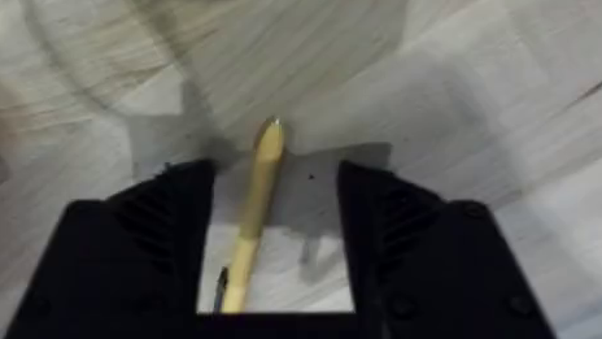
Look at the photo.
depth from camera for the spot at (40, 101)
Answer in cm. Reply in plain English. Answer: Relative to the camera, the spot at (40, 101) sits at a depth of 18.5 cm.
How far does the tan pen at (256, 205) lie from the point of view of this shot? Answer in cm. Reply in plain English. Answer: In this image, the depth of the tan pen at (256, 205) is roughly 20.8 cm.
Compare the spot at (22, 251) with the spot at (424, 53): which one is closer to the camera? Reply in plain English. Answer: Of the spot at (22, 251) and the spot at (424, 53), the shallower in depth is the spot at (424, 53).
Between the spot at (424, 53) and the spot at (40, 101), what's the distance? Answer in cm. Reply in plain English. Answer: As the crow flies, the spot at (424, 53) to the spot at (40, 101) is 15.4 cm.
